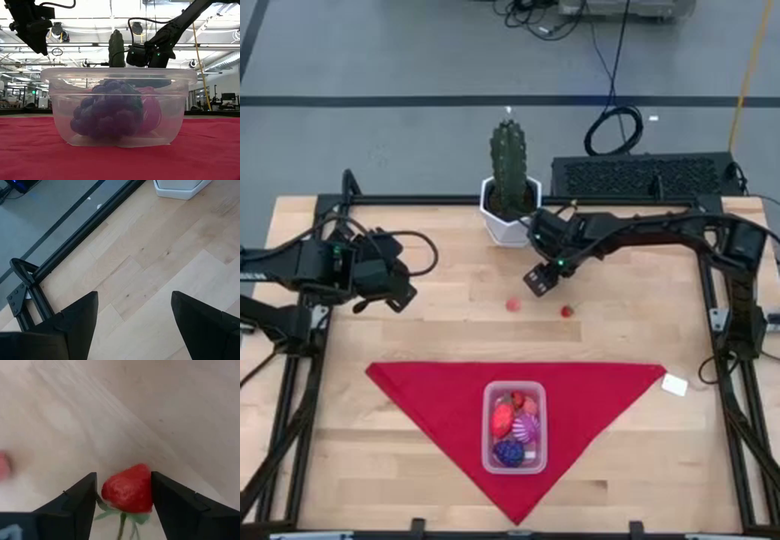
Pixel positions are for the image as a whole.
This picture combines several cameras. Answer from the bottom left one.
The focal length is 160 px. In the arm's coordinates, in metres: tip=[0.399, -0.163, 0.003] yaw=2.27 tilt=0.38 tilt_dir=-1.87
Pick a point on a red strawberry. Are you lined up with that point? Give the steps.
Red strawberry: pixel (127, 491)
Spot straight below the gripper: (123, 478)
Error right in the image: about 0.004 m
Error up in the image: about -0.005 m
Image right, in the arm's axes = (cos(yaw), sin(yaw)) = (cos(2.27), sin(2.27)) = (-0.644, 0.765)
Image up, in the arm's axes = (-sin(yaw), cos(yaw)) = (-0.765, -0.644)
Move = error right * image right + error up * image up = 0.004 * (-0.644, 0.765) + (-0.005) * (-0.765, -0.644) = (0.001, 0.006) m
New position = tip + move = (0.399, -0.163) + (0.001, 0.006) = (0.400, -0.157) m
Distance to move = sqrt(0.001^2 + 0.006^2) = 0.006 m
Lined up (within 0.02 m)? 0.006 < 0.02, so yes
